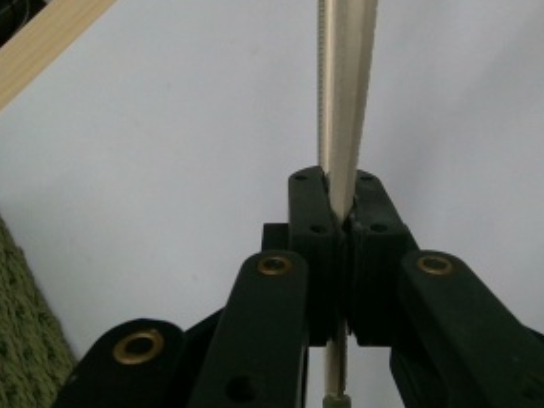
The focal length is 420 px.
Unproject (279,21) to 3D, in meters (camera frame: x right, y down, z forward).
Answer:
(0.006, -0.125, 0.285)

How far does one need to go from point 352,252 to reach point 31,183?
29.2 centimetres

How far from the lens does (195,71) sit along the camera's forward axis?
0.29 m

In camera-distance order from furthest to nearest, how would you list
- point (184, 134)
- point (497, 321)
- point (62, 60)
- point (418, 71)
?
1. point (62, 60)
2. point (184, 134)
3. point (418, 71)
4. point (497, 321)

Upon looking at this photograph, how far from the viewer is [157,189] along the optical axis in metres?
0.27

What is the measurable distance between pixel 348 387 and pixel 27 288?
0.20 meters

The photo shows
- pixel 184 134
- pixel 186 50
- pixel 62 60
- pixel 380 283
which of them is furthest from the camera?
pixel 62 60

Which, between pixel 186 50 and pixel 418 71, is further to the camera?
pixel 186 50

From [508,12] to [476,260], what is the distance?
150mm

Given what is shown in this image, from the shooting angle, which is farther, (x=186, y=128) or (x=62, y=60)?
(x=62, y=60)

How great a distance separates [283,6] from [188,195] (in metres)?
0.15

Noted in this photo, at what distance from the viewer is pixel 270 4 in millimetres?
294

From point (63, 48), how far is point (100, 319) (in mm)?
250

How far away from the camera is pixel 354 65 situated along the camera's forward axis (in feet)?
0.23

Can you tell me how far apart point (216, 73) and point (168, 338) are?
251 millimetres

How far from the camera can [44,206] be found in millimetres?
295

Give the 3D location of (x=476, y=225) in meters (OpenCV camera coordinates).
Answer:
(0.099, 0.011, 0.194)

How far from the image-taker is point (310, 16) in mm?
278

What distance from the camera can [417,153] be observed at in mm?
216

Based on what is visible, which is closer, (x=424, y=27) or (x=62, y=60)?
(x=424, y=27)

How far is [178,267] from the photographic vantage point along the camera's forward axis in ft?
0.79

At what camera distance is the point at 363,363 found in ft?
0.63

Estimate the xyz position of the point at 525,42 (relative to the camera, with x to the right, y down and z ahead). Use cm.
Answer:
(14.2, -9.0, 22.0)
